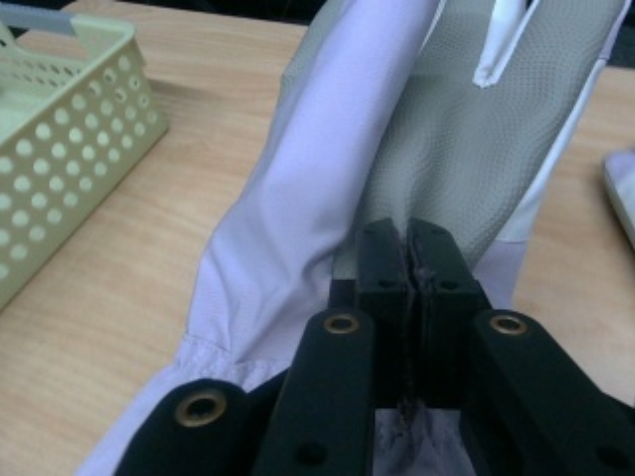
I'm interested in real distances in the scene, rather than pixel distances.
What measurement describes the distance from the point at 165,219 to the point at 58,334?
0.094 m

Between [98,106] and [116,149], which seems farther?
[116,149]

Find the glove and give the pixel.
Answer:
(334, 199)

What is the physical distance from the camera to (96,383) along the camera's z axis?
0.798ft

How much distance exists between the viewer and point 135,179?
336mm

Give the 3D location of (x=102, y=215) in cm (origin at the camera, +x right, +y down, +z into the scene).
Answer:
(-15.1, -1.6, 31.8)

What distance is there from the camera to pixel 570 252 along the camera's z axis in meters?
0.246

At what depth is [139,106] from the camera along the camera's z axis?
0.331 m

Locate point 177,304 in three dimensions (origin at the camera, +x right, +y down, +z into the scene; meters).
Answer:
(-0.083, 0.040, 0.266)

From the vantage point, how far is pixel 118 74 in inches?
12.04

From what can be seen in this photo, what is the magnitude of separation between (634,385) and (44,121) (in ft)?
1.161

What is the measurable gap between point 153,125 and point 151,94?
0.080 ft

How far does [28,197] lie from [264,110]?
0.592ft

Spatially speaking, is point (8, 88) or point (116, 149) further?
point (8, 88)

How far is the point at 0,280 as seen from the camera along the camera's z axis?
10.69 inches

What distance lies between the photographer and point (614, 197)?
24.7 cm

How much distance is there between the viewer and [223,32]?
0.454 meters

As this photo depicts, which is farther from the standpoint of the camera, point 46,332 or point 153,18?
point 153,18
